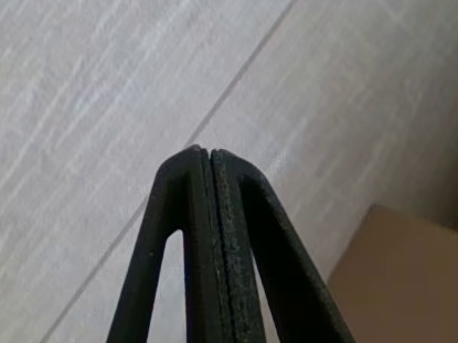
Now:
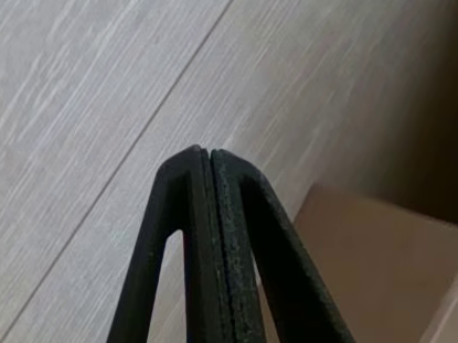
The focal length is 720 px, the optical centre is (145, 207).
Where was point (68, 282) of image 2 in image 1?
[103, 300]
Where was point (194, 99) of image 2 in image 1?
[247, 108]
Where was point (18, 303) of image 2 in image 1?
[48, 320]
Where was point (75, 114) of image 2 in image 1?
[118, 120]
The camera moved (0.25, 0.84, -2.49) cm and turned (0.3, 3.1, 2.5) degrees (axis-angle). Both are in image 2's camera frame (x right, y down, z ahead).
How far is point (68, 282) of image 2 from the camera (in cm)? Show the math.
In image 1: (103, 300)
Lens distortion: small
Corrected for the turn = (103, 300) rotated by (-0.3, -3.1, -2.5) degrees = (68, 307)
Shift in y = 307 - 282 = 25 px
Pixels from centre = 307 - 207 = 100 px
Depth = (focal length · move down - pixels from centre · move ahead) / shift = (720 · 0.84 - 100 · (-2.49)) / 25 = (604.8 - (-249)) / 25 = 853.8 / 25 = 34.2 cm
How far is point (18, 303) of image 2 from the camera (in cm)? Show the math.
In image 1: (48, 320)
Lens distortion: small
Corrected for the turn = (48, 320) rotated by (-0.3, -3.1, -2.5) degrees = (13, 330)
Shift in y = 330 - 303 = 27 px
Pixels from centre = 330 - 207 = 123 px
Depth = (focal length · move down - pixels from centre · move ahead) / shift = (720 · 0.84 - 123 · (-2.49)) / 27 = (604.8 - (-306.27)) / 27 = 911.07 / 27 = 33.7 cm
